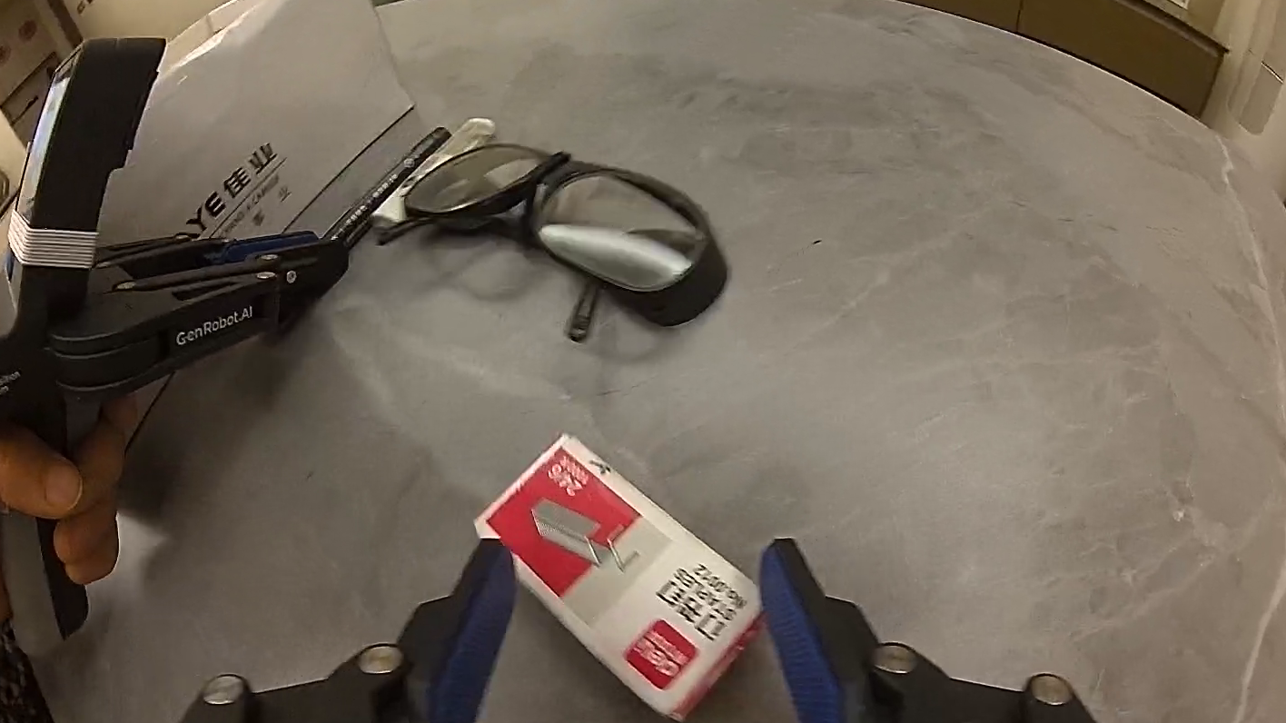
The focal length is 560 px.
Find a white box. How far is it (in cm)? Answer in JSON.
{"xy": [654, 604], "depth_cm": 11.4}
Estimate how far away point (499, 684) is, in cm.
13.2
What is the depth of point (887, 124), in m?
0.23
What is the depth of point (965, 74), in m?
0.26
